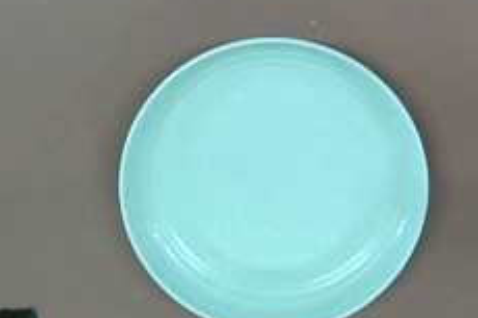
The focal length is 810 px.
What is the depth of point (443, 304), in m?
0.556
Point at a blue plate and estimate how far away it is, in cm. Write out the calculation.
Location: (273, 177)
Opposite edges: (167, 292), (379, 80)
Size in pixels = sqrt((379 - 167)^2 + (292 - 80)^2) = 300 px
Real size ≈ 19.9 cm
Distance from the camera = focal length * real size / size in pixels = 810 * 19.9 / 300 = 53.7 cm
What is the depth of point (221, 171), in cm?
53.6
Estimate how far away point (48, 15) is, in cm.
52.4
